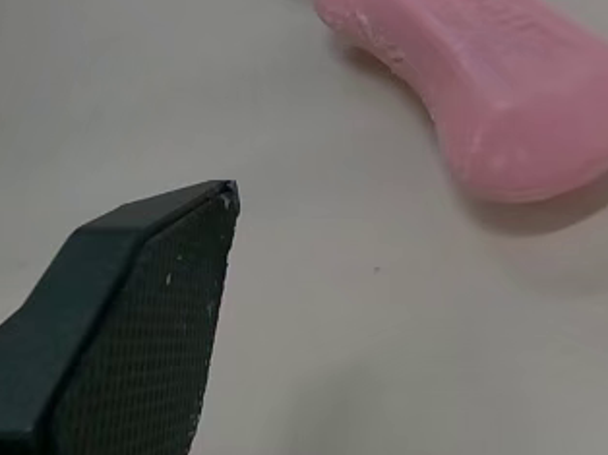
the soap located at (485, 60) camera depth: 150 millimeters
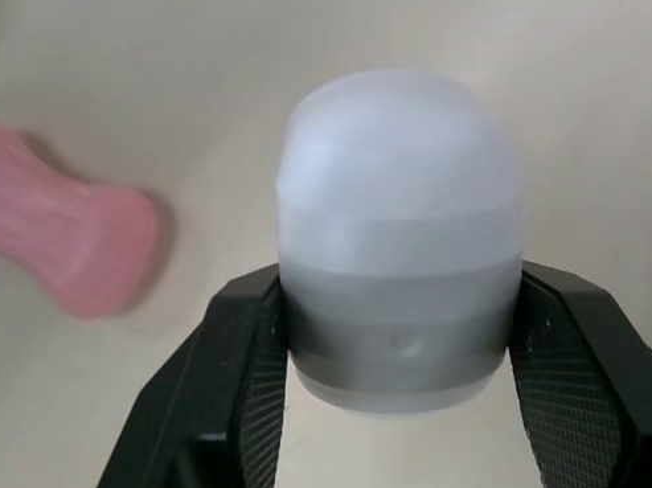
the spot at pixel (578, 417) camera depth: 66 millimeters
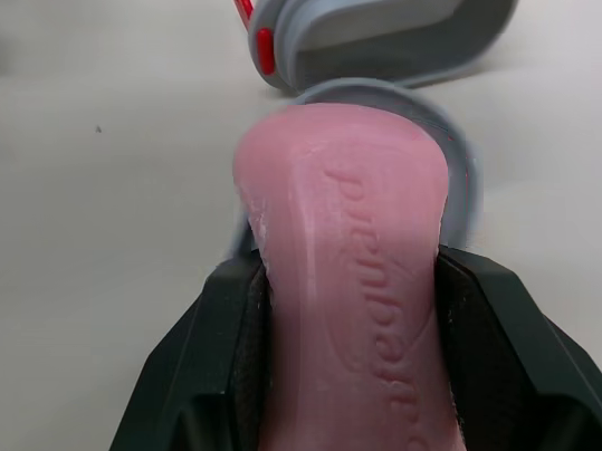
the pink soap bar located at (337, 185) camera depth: 84 millimeters
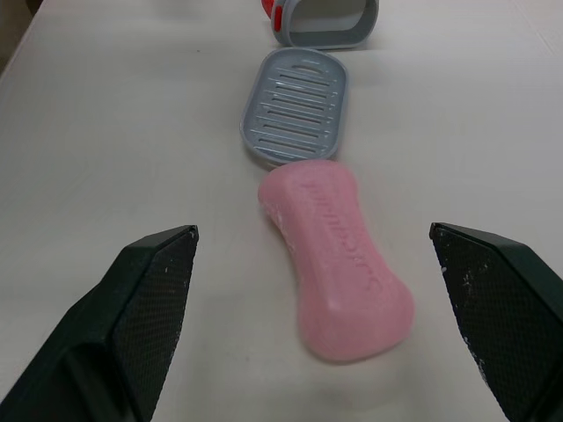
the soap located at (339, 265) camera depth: 135 millimeters
